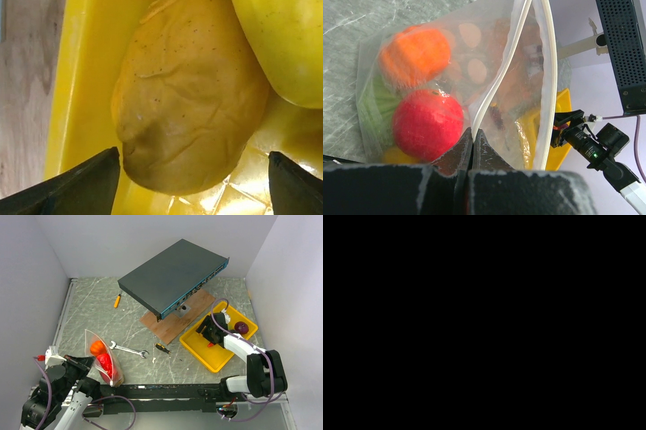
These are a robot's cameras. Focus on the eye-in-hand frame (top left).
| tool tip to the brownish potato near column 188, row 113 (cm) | 4 |
